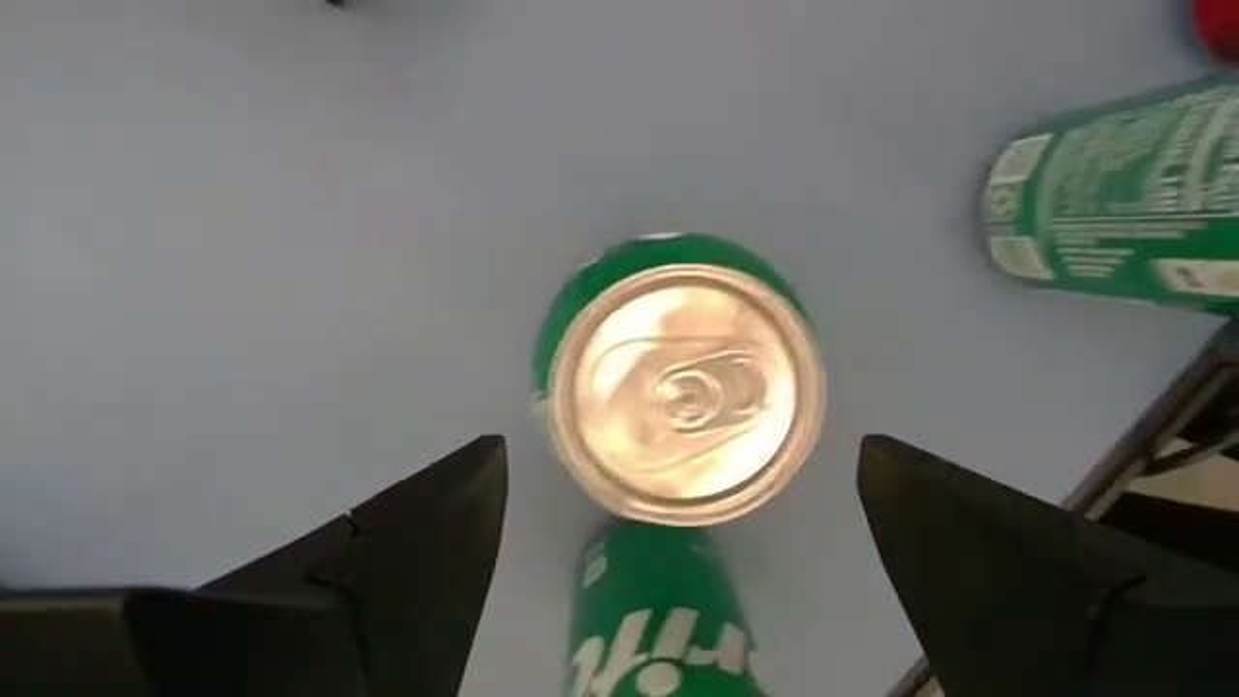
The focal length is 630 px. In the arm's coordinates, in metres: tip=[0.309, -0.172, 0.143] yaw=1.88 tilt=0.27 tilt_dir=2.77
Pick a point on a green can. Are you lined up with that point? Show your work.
Green can: at (678, 378)
Going straight down, the gripper lands at: (672, 451)
Error right in the picture ≈ 0.001 m
Error up in the picture ≈ 0.013 m
Picture right, in the arm's axes = (cos(yaw), sin(yaw)) = (cos(1.88), sin(1.88)) = (-0.304, 0.953)
Picture up, in the arm's axes = (-sin(yaw), cos(yaw)) = (-0.953, -0.304)
Move = error right × picture right + error up × picture up = 0.001 × (-0.304, 0.953) + 0.013 × (-0.953, -0.304) = (-0.013, -0.003) m
New position = tip + move = (0.309, -0.172) + (-0.013, -0.003) = (0.296, -0.175) m
Distance to move = √((-0.013)² + (-0.003)²) = 0.013 m
Lined up (within 0.02 m)? 0.013 < 0.02, so yes
